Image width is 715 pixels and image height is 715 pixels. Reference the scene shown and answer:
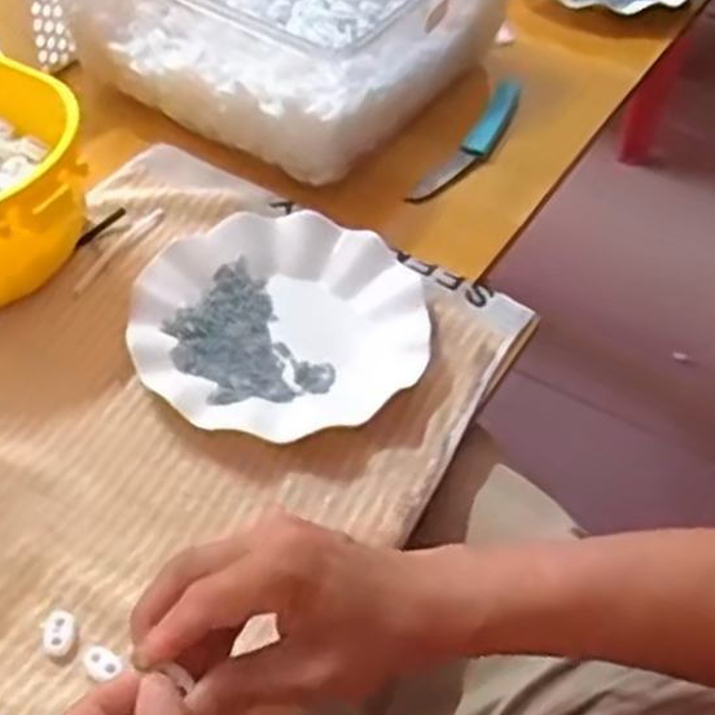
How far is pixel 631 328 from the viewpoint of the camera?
1.492 metres

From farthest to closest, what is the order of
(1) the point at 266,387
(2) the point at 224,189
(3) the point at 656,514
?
(3) the point at 656,514 → (2) the point at 224,189 → (1) the point at 266,387

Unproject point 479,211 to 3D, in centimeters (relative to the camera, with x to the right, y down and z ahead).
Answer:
(8.9, -10.7, 72.5)

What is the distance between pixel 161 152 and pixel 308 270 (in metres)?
0.159

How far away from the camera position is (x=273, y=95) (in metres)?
0.682

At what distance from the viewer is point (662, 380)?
1290mm

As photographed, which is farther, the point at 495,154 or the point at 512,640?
the point at 495,154

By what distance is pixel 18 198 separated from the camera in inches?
21.79

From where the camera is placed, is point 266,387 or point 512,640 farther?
point 266,387

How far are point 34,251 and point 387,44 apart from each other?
12.79 inches

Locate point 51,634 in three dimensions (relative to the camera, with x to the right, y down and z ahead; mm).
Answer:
(-154, 139, 489)

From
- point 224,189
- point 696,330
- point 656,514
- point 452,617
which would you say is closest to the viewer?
point 452,617

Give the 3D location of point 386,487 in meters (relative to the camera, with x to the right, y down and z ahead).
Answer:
(0.016, 0.074, 0.563)

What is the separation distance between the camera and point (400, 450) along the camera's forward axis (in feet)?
1.900

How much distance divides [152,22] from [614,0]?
1.390 feet

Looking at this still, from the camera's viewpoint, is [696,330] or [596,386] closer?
[596,386]

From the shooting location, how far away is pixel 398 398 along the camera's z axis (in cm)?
58.7

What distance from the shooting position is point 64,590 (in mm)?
504

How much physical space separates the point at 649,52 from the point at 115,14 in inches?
18.60

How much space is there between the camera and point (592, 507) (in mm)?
1242

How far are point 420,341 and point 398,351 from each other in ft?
0.050

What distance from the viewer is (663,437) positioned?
126.5cm

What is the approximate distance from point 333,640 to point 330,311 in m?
0.281
